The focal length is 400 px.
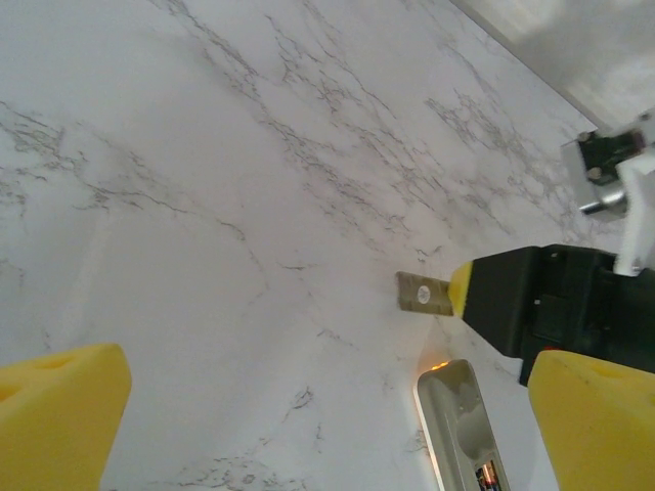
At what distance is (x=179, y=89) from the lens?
22.4cm

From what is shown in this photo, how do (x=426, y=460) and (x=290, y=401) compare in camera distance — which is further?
(x=426, y=460)

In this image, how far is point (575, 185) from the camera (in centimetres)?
19.8

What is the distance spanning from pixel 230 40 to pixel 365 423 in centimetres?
24.8

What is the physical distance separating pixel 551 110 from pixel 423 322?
1.281 ft

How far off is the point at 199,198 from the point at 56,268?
2.85 inches

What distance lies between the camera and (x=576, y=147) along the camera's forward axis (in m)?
0.199

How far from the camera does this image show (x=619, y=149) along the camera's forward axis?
18.3 centimetres

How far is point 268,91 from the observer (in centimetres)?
25.9

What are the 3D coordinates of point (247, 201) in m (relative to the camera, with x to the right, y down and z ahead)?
(-0.045, -0.024, 0.227)

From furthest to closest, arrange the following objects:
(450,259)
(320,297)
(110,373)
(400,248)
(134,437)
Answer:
(450,259)
(400,248)
(320,297)
(134,437)
(110,373)

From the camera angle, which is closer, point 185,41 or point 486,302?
point 486,302

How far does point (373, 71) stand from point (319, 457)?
11.10 inches

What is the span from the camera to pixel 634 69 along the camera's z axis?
1.732 ft

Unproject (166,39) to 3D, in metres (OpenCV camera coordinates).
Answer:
(-0.092, -0.118, 0.229)

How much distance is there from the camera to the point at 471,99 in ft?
1.313

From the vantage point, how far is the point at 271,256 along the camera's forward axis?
225mm

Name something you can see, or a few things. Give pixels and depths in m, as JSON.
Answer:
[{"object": "battery", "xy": [489, 476], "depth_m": 0.238}]
